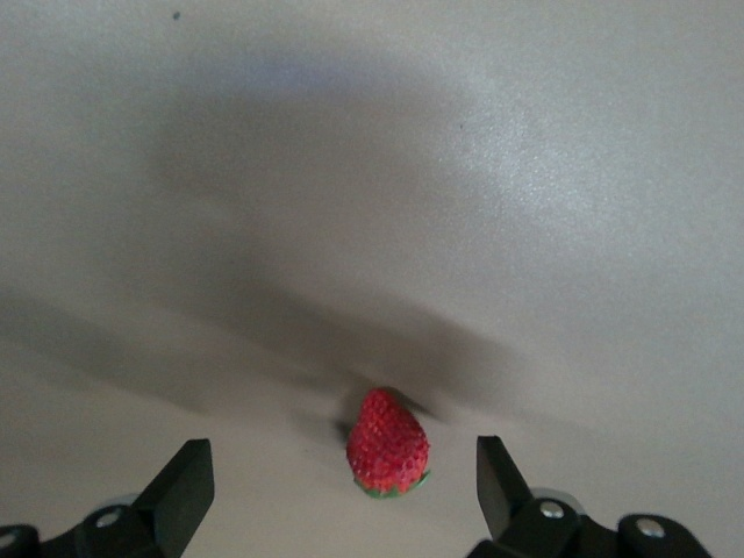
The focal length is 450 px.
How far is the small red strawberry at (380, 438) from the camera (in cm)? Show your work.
Physical size ≈ 3.5 cm
Opposite edges: (362, 402), (407, 491)
Size in pixels = √((407 - 362)² + (491 - 402)²) = 100 px
Distance from the camera = focal length × physical size / size in pixels = 450 × 3.5 / 100 = 15.8 cm
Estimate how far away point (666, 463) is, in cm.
18.3
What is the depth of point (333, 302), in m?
0.166
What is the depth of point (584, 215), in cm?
15.3
